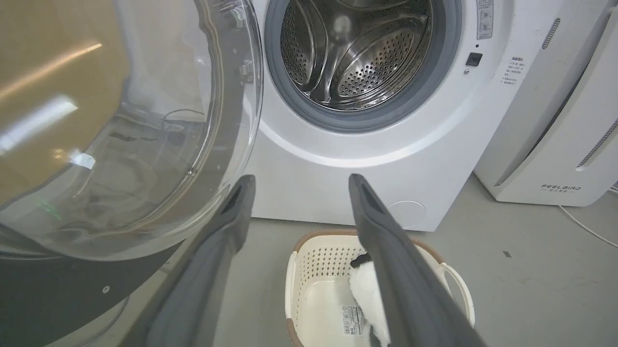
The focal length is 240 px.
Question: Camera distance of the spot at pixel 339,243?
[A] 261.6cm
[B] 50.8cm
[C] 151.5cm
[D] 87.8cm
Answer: [B]

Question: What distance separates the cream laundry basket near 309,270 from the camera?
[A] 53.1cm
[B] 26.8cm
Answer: [A]

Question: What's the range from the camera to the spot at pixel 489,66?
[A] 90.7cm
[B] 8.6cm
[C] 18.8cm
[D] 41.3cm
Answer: [D]

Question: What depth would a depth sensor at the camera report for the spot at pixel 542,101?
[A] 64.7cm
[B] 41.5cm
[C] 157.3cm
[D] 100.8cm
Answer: [A]

